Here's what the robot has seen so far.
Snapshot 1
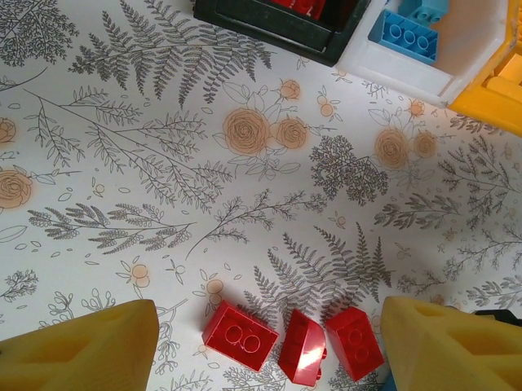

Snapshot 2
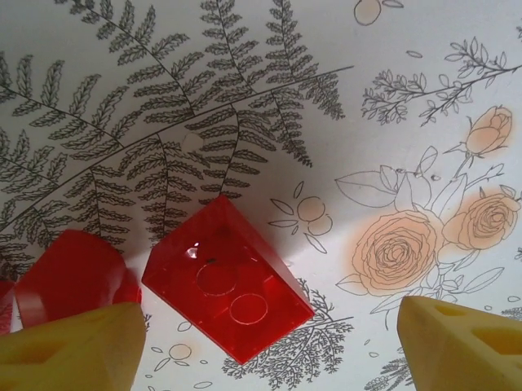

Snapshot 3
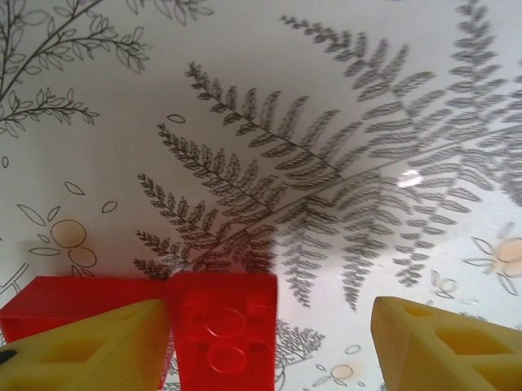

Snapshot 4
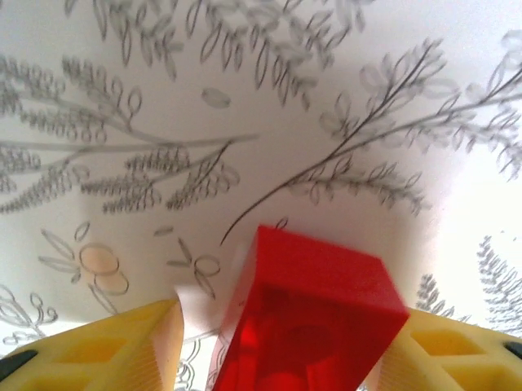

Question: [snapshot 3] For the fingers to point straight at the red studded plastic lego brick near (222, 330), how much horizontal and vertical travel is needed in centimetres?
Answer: left: 1.4 cm, then down: 0.7 cm

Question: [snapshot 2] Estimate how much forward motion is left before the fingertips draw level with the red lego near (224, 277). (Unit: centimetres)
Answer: 0.7 cm

